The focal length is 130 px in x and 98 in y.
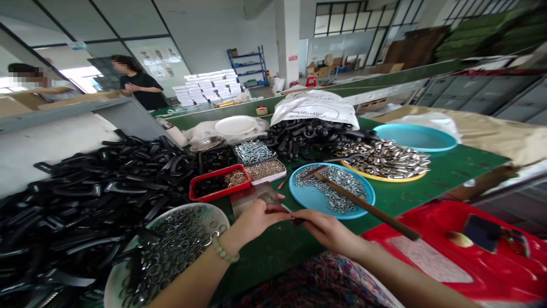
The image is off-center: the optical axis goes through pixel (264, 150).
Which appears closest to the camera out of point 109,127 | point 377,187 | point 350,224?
point 350,224

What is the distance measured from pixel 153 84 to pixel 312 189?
2725 mm

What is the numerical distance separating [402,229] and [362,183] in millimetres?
171

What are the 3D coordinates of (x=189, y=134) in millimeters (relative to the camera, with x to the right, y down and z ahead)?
(-494, -138, 864)

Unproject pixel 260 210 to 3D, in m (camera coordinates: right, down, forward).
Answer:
(-0.007, 0.161, 0.264)

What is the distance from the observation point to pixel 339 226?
0.238m

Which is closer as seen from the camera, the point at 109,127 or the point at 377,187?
the point at 377,187

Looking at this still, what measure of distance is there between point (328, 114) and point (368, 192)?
43.6 cm

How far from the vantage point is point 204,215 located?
1.348ft

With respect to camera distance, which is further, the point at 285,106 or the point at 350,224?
the point at 285,106

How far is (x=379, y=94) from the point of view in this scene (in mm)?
1463

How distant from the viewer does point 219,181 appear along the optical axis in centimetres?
47.6

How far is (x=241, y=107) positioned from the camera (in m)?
2.102

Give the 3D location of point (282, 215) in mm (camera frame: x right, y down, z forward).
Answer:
(35, 172, 257)

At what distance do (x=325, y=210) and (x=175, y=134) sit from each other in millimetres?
893

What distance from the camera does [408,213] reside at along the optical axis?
2.268 feet

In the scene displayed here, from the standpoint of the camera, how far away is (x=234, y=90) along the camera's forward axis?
215.5 centimetres

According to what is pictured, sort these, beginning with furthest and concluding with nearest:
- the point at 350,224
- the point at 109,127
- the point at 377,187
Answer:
the point at 109,127 → the point at 377,187 → the point at 350,224

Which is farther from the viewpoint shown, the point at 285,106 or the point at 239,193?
the point at 285,106

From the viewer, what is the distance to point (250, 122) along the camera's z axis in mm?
874

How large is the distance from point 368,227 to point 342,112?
56.3 centimetres

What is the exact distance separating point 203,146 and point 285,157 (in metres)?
0.499

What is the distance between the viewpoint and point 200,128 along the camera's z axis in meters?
0.823
